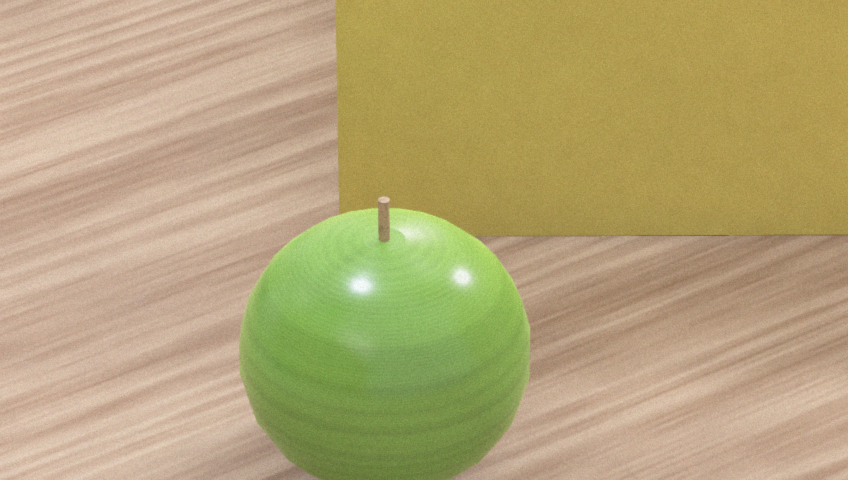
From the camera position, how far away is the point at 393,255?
28.21 inches

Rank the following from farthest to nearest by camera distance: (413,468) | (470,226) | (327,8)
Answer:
(327,8), (470,226), (413,468)

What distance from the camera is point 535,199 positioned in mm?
821

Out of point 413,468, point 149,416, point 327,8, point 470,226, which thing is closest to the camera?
point 413,468

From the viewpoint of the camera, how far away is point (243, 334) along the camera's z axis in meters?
0.730

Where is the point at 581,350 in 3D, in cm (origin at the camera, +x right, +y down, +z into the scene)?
(3.7, 2.6, 78.8)

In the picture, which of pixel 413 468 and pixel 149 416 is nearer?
pixel 413 468

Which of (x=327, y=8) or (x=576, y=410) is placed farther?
(x=327, y=8)

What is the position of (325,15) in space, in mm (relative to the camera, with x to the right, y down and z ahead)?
(-27, -61, 918)

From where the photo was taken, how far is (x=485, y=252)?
73.1 cm

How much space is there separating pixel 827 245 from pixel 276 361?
17.2cm

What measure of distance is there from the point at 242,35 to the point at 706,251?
158 mm

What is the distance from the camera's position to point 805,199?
0.821 metres

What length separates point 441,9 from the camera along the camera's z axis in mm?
791

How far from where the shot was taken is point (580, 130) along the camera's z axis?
81.0cm

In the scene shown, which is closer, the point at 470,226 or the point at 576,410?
the point at 576,410

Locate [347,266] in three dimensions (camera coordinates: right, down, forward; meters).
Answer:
(-0.016, 0.006, 0.715)

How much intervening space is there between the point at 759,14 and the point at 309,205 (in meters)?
0.126

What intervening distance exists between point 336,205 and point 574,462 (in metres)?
0.119

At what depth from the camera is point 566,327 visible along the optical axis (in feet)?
2.611

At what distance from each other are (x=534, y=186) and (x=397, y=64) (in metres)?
0.048

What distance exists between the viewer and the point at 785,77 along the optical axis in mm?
802
